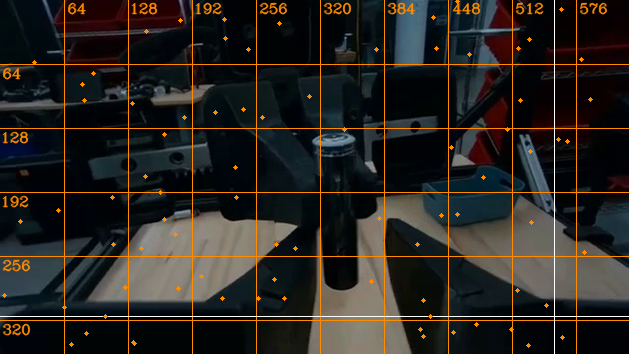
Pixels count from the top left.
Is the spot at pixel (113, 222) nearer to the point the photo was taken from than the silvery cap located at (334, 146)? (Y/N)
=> N
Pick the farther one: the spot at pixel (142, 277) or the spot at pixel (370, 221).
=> the spot at pixel (370, 221)
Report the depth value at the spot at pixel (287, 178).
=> 100 mm
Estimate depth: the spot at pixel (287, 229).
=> 547 mm
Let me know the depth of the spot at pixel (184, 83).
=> 2823 mm
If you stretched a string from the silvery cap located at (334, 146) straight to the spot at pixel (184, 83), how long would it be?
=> 3108 mm
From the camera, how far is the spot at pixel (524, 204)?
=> 582 mm
